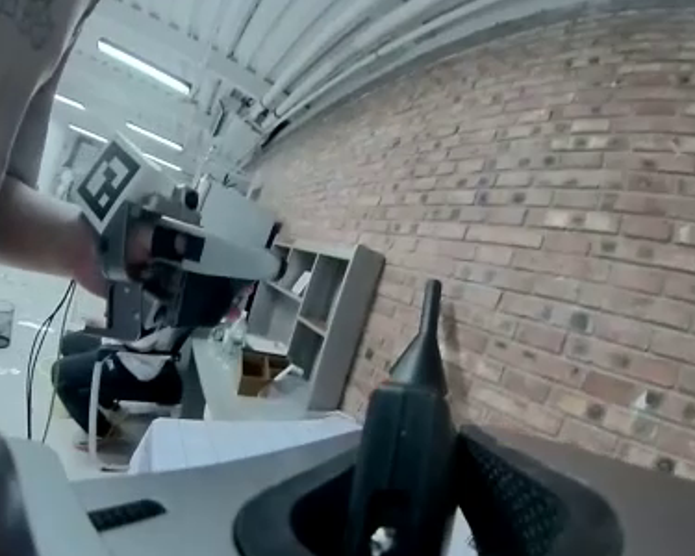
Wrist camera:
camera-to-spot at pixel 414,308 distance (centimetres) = 87.1
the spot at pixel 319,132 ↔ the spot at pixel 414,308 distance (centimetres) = 198.1
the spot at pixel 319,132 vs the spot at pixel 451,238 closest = spot at pixel 451,238
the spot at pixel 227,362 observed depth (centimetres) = 111.3
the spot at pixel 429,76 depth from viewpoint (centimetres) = 125.8
